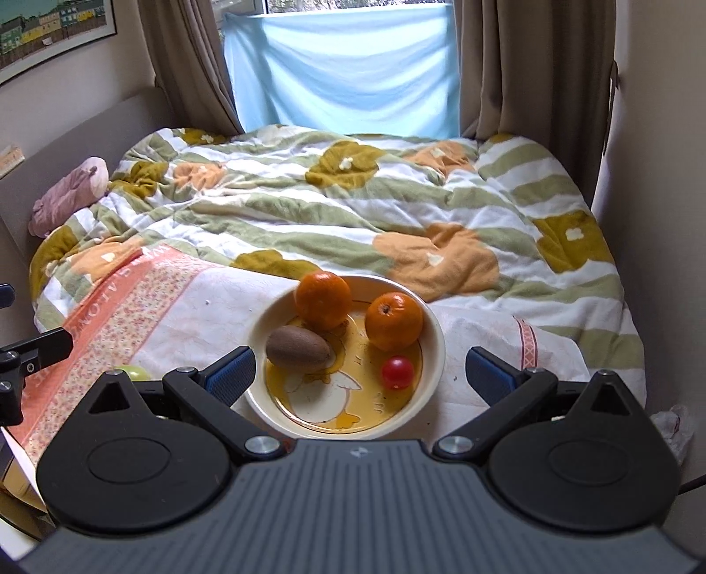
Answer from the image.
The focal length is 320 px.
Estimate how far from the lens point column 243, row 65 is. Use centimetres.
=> 140.2 centimetres
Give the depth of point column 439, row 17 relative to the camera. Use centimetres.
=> 103.6 centimetres
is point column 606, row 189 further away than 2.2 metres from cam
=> No
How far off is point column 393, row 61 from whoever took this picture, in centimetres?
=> 123.6 centimetres
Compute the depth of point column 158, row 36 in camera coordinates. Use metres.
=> 1.149 metres
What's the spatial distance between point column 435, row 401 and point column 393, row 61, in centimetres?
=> 141.8 centimetres
